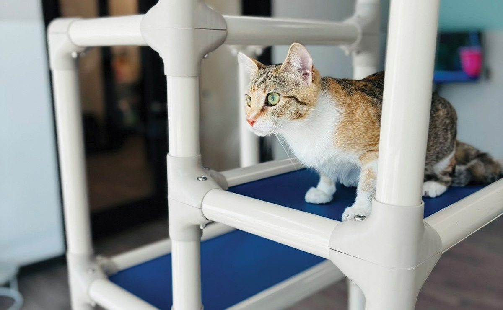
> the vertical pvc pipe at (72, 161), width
38 millimetres.
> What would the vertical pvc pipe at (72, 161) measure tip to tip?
290 millimetres.
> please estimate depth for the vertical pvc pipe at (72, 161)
1065 millimetres.
